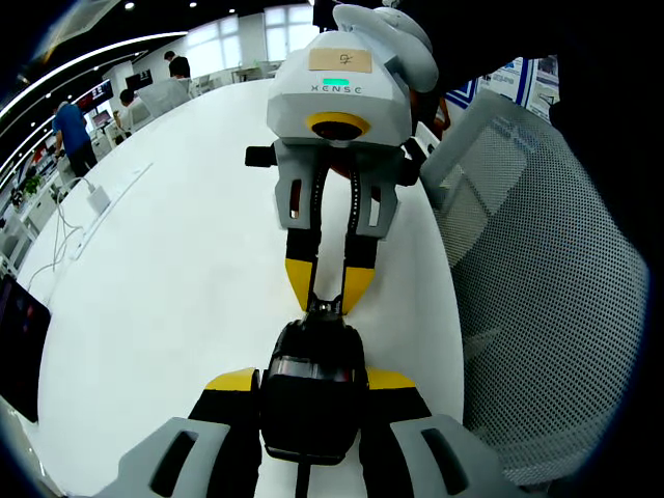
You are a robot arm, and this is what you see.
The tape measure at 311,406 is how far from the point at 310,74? ~5.1 inches
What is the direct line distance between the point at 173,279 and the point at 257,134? ~14.7 inches
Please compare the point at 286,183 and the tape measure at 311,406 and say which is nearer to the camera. the tape measure at 311,406
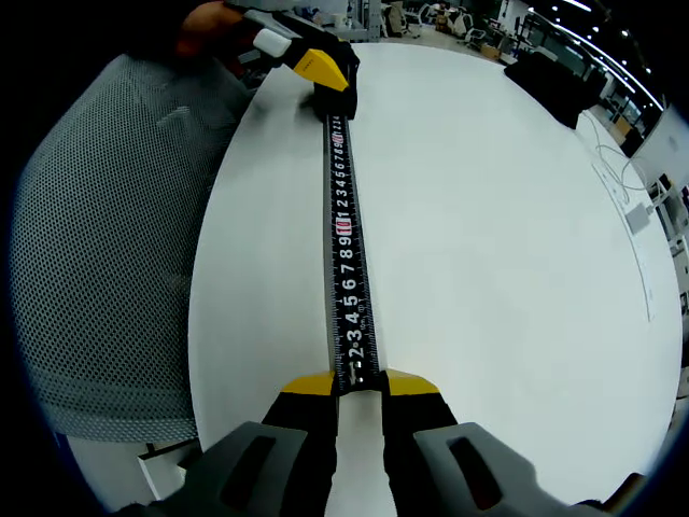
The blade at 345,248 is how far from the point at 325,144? ~4.4 inches
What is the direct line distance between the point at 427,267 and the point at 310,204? ~3.9 inches
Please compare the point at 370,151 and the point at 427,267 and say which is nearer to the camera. the point at 427,267
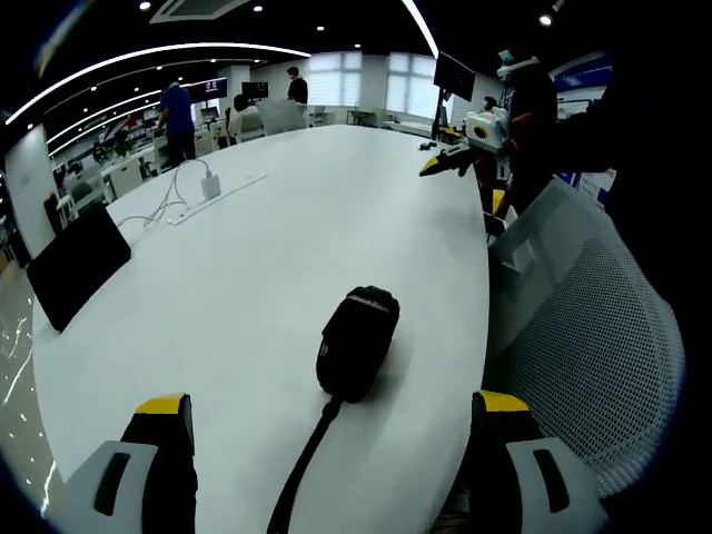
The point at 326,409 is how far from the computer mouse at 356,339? ~3.1 inches
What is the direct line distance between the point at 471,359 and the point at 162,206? ~28.4 inches
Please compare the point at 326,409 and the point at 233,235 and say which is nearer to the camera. the point at 326,409
